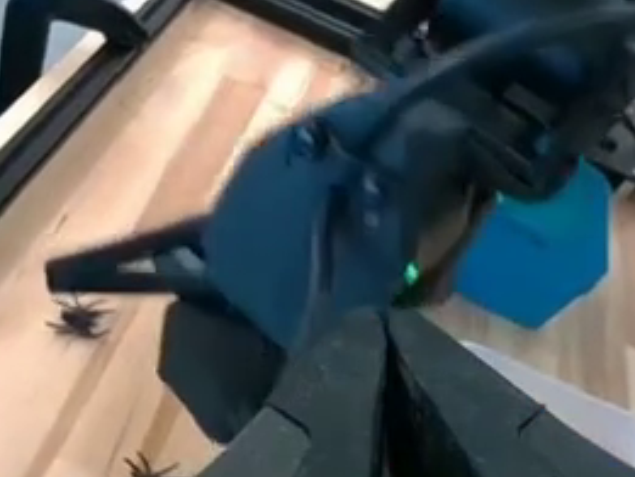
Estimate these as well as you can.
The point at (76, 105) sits 52.2 centimetres from the camera.
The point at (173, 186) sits 51.3 centimetres from the camera.
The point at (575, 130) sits 24.8 centimetres from the camera.
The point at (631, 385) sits 53.5 centimetres from the camera.
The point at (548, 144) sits 24.6 centimetres from the camera.
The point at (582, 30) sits 24.0 centimetres from the camera.
